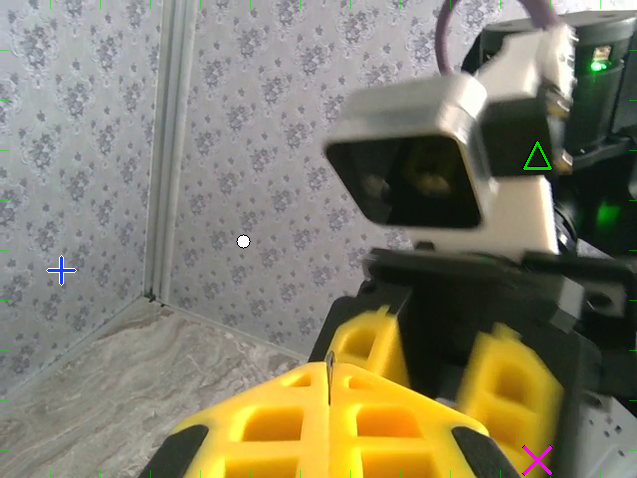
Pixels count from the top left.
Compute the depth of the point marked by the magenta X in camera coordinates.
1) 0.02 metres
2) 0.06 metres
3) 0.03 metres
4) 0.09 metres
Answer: 4
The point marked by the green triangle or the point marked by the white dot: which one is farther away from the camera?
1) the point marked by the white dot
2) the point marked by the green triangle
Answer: 1
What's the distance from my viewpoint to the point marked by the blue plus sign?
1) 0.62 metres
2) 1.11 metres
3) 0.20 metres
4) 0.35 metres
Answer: 1
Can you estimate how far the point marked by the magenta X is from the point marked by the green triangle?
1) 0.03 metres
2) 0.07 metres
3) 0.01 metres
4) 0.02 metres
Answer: 2
